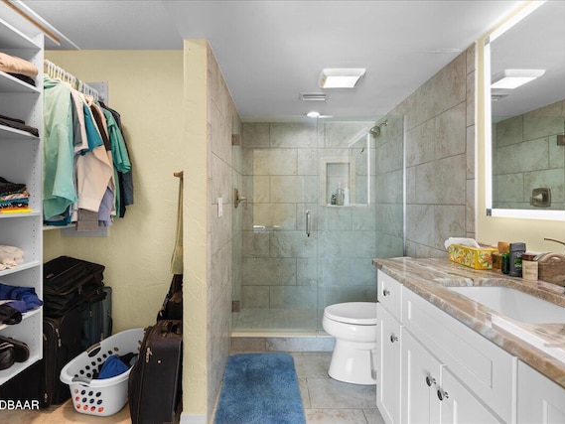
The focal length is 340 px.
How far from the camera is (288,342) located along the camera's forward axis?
3025 mm

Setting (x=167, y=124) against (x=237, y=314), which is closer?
(x=167, y=124)

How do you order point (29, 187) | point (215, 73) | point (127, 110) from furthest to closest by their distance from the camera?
1. point (127, 110)
2. point (215, 73)
3. point (29, 187)

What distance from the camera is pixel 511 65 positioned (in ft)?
5.40

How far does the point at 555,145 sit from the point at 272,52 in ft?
4.97

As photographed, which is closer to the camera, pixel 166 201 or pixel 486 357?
pixel 486 357

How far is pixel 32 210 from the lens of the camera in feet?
5.99

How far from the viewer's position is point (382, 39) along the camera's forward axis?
190 cm

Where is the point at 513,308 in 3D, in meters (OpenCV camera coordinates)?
(0.94, 0.39, 1.42)

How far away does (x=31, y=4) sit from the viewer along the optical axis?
2.10 metres

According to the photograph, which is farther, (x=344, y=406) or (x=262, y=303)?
(x=262, y=303)

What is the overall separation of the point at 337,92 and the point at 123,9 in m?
1.60

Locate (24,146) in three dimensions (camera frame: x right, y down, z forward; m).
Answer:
(-1.41, -0.36, 1.84)

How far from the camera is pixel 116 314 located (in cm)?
271

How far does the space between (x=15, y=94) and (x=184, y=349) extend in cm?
167

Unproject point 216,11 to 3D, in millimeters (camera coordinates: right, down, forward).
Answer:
(-316, -965, 1648)

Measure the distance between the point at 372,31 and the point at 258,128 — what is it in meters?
1.86

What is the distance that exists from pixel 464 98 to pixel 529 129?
1.89 ft

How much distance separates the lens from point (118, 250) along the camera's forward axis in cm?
271

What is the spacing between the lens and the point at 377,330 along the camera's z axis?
6.56 feet

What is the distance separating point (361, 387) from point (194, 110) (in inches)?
85.0

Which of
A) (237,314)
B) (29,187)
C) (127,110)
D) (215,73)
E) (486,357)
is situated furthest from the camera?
(237,314)

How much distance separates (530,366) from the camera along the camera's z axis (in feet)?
2.69
